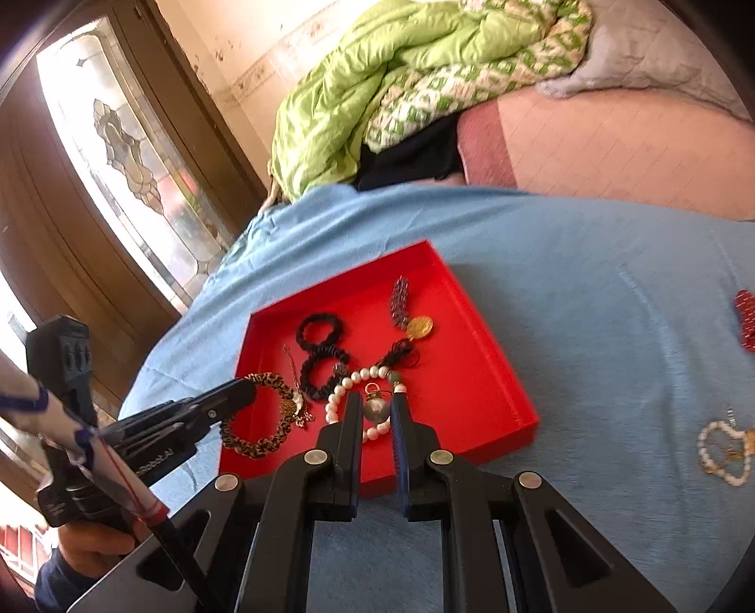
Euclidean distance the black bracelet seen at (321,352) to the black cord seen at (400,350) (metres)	0.083
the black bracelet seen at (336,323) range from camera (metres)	0.307
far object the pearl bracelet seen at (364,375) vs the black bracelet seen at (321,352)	black bracelet
